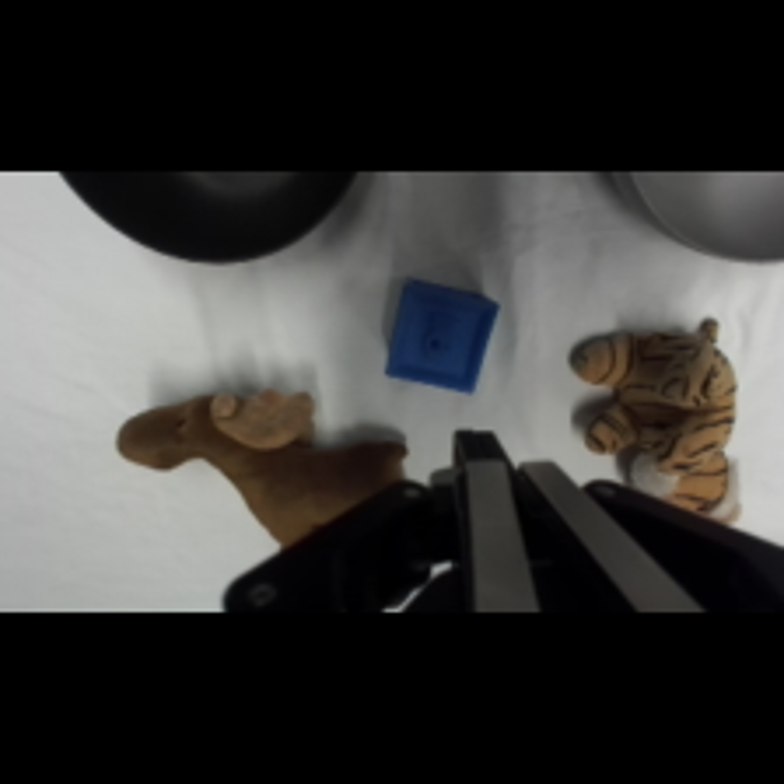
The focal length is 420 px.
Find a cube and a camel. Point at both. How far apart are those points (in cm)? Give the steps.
Cube: pixel (439, 334), depth ≈ 25.1 cm
Camel: pixel (264, 446), depth ≈ 26.3 cm
Gap across the image ≈ 12.7 cm
Depth gap = 26.3 - 25.1 = 1.2 cm
Total distance = √(gap across the image² + depth gap²) = √(12.7² + 1.2²) = 12.8 cm
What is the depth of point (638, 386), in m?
0.28
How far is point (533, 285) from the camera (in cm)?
28.7
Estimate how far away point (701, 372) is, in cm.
23.0
